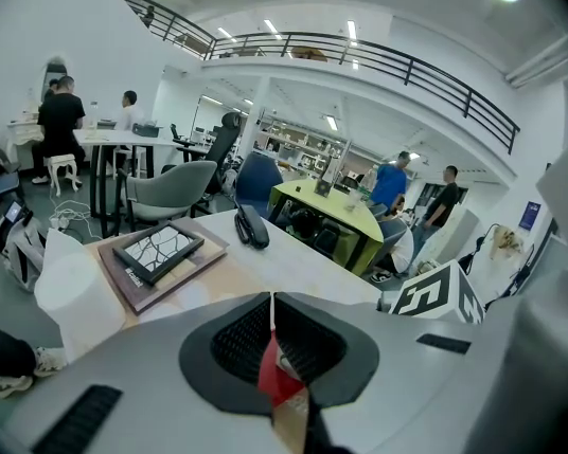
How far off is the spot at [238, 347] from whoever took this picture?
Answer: The spot at [238, 347] lies at roughly 70 mm from the camera.
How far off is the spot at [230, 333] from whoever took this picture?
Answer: The spot at [230, 333] lies at roughly 65 mm from the camera.
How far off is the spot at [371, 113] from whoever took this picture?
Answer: The spot at [371, 113] lies at roughly 2823 mm from the camera.
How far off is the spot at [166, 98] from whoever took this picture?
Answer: The spot at [166, 98] lies at roughly 2902 mm from the camera.
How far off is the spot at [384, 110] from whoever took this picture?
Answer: The spot at [384, 110] lies at roughly 2367 mm from the camera.
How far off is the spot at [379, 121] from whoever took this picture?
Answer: The spot at [379, 121] lies at roughly 2978 mm from the camera.
